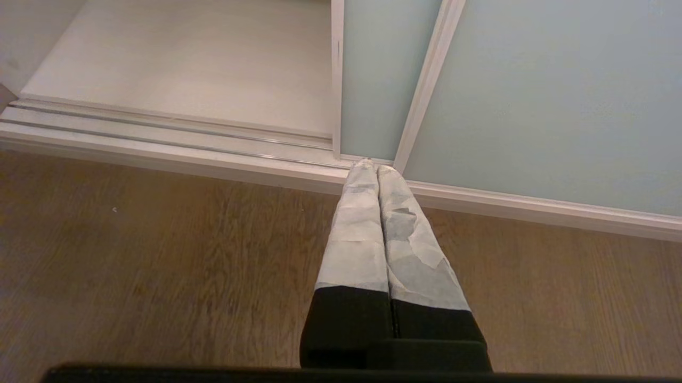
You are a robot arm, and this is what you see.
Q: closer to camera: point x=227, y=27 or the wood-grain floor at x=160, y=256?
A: wood-grain floor at x=160, y=256
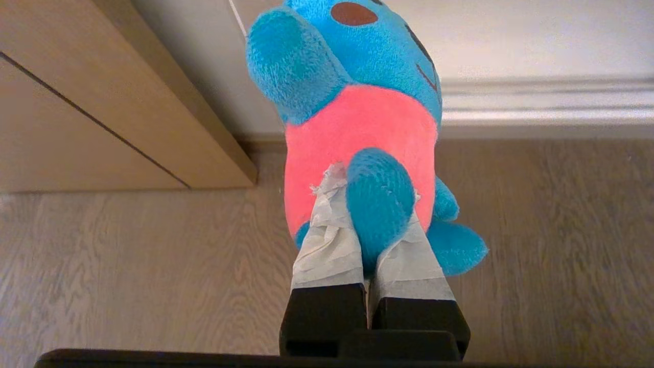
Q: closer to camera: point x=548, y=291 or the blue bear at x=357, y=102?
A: blue bear at x=357, y=102
